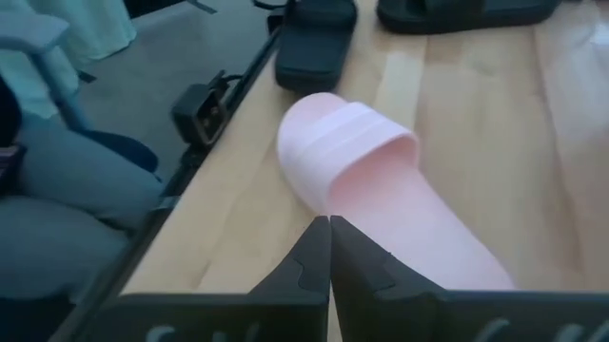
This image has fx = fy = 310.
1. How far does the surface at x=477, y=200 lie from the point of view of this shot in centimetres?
26.8 centimeters
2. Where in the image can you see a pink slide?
x=382, y=199
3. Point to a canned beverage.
Not found
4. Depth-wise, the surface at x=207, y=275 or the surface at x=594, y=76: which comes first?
The surface at x=207, y=275
